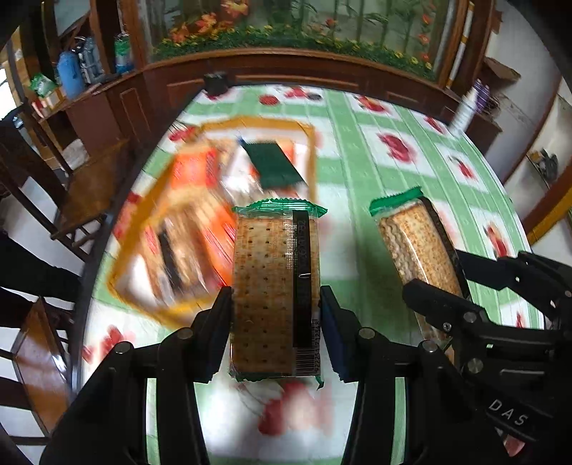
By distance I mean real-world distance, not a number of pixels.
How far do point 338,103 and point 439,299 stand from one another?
0.492 meters

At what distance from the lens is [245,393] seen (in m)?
0.162

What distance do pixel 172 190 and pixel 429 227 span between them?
0.803ft

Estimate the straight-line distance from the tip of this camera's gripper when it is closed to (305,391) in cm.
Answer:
11.8

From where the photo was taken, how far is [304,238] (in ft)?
0.392

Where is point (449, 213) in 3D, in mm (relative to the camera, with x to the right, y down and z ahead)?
(288, -34, 279)

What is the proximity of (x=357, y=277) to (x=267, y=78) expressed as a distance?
1165mm

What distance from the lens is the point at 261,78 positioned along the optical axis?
0.969m

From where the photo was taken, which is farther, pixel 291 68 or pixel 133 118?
pixel 133 118

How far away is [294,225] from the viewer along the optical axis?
122 millimetres

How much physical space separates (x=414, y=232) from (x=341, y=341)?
0.087 m

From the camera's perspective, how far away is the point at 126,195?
25.7 cm

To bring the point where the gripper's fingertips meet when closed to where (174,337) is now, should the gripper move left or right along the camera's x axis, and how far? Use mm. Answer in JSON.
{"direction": "left", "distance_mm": 39}

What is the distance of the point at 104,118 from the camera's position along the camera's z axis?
891 mm

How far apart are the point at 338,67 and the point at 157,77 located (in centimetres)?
100.6

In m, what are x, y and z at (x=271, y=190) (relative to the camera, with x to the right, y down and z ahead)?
(-0.004, -0.047, 0.237)

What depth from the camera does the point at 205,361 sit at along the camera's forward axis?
0.226 ft

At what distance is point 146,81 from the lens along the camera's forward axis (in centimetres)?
88.3

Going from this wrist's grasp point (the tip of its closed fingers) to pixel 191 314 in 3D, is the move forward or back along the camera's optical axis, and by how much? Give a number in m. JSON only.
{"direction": "forward", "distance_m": 0.052}

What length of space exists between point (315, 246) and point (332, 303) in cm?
3.3

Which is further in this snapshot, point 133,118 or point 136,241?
point 133,118

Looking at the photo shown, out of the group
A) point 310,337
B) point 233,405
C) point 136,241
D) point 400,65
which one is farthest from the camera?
point 400,65

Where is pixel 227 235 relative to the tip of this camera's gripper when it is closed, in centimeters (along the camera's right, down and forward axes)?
(-4.0, -3.4, 5.4)

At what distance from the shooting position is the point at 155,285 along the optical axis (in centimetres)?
18.5

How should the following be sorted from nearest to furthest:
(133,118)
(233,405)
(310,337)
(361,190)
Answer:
(310,337) → (233,405) → (361,190) → (133,118)

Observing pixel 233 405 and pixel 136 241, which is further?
pixel 136 241

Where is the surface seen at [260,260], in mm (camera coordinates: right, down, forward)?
(-8, 14, 115)
